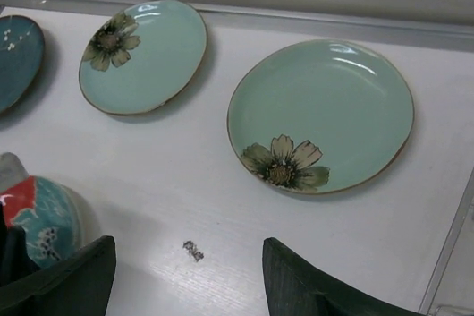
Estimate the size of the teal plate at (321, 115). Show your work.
True size ≈ 19.7 cm
Edge pixels: (230, 139), (410, 94)
Apparent size = √((410 - 230)² + (139 - 94)²) = 186 px
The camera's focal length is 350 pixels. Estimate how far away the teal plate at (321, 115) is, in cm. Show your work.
Depth = focal length × true size / apparent size = 350 × 19.7 / 186 = 37.1 cm
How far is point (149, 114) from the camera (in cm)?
48.4
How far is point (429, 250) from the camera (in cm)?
33.5
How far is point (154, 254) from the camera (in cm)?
41.7
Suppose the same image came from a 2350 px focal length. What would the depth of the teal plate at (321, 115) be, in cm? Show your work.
Depth = focal length × true size / apparent size = 2350 × 19.7 / 186 = 248.9 cm
